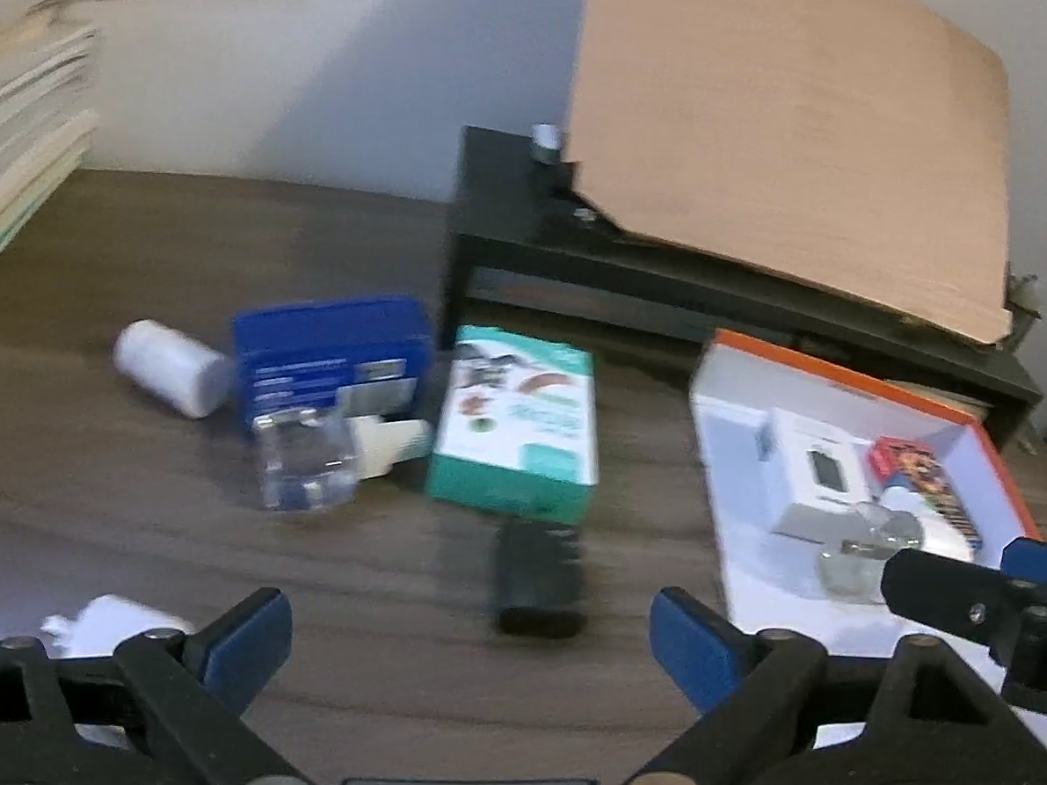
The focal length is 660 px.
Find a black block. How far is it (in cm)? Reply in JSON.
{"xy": [539, 575], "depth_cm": 25.4}
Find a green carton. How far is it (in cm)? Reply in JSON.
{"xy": [519, 428], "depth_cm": 29.6}
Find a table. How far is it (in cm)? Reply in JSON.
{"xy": [35, 498], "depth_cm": 24.9}
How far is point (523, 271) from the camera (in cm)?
33.9
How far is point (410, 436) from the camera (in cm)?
29.1
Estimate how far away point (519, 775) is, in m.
0.214
